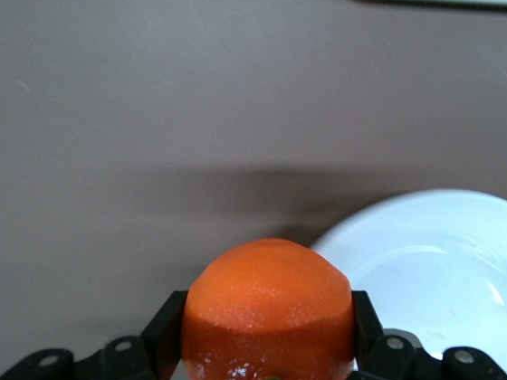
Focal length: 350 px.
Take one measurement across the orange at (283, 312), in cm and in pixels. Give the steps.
Physical size ≈ 6.5 cm
Endpoints: (184, 312), (353, 312)
Size in pixels = 353 − 184 = 169 px
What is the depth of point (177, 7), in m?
0.201
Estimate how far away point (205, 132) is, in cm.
21.6
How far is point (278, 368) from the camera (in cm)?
11.8
